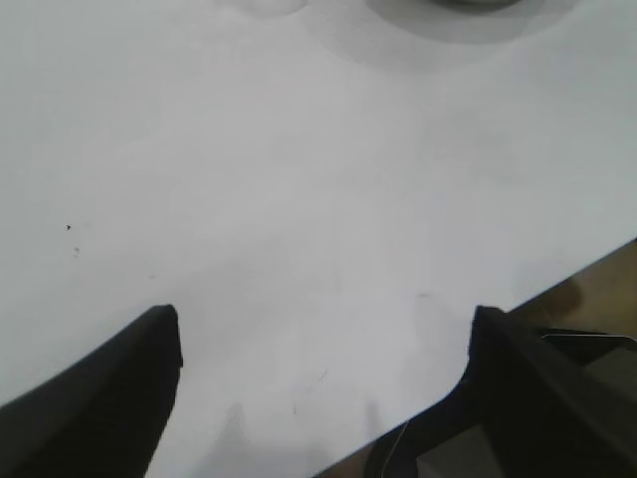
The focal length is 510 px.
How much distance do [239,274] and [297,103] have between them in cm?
14.0

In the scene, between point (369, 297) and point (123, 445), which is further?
point (369, 297)

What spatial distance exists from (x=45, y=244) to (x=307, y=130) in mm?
199

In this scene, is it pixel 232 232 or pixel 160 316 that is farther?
pixel 232 232

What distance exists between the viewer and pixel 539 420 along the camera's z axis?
0.258ft

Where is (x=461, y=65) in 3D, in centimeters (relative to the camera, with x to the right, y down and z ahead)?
(10.5, -12.4, 39.9)

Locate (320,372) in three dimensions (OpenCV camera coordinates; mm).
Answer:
(-3, 90, 314)

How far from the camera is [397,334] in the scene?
321mm

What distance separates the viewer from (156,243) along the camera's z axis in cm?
35.2

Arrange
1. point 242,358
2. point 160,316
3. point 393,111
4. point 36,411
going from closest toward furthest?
point 36,411 → point 160,316 → point 242,358 → point 393,111

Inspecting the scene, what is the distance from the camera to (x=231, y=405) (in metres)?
0.31

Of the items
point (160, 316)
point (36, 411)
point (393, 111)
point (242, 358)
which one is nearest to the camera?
point (36, 411)

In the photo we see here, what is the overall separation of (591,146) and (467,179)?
9.3 centimetres

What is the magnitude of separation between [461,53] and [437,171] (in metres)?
0.11

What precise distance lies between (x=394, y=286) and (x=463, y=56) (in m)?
0.20

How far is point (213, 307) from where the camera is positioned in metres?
0.33

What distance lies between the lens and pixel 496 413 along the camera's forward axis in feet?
0.33

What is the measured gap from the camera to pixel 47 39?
0.43 meters

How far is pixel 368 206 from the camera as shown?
1.168ft

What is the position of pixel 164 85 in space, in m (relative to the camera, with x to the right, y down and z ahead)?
(-0.125, -0.110, 0.403)

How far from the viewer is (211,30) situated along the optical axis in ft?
1.39

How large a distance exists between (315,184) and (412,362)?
13.7cm

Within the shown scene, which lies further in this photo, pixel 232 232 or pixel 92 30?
pixel 92 30
